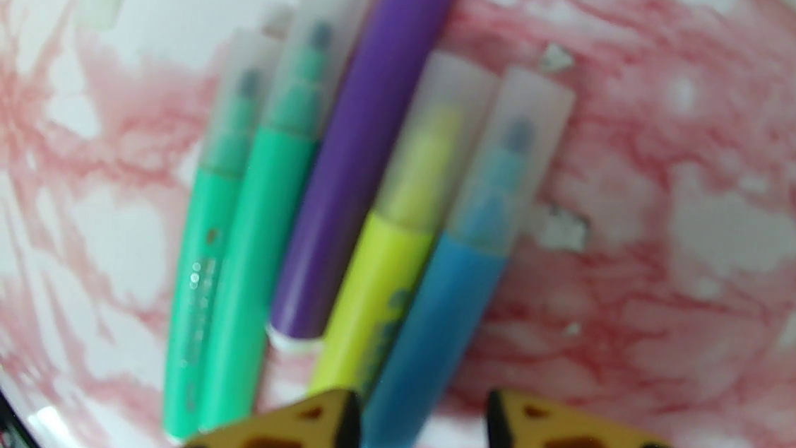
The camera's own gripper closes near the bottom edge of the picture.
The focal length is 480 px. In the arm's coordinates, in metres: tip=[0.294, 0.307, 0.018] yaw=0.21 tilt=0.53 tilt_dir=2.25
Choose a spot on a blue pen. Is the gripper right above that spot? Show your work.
Blue pen: pixel (431, 328)
Going straight down, the gripper lands at: (441, 402)
Error right in the image ≈ -0.001 m
Error up in the image ≈ 0.018 m
Image right, in the arm's axes = (cos(yaw), sin(yaw)) = (cos(0.21), sin(0.21)) = (0.978, 0.208)
Image up, in the arm's axes = (-sin(yaw), cos(yaw)) = (-0.208, 0.978)
Move = error right · image right + error up · image up = -0.001 · (0.978, 0.208) + 0.018 · (-0.208, 0.978) = (-0.005, 0.017) m
Target = tip + move = (0.294, 0.307) + (-0.005, 0.017) = (0.289, 0.324) m
Length of the move = √((-0.005)² + 0.017²) = 0.018 m
Lined up (within 0.02 m)? 0.018 < 0.02, so yes
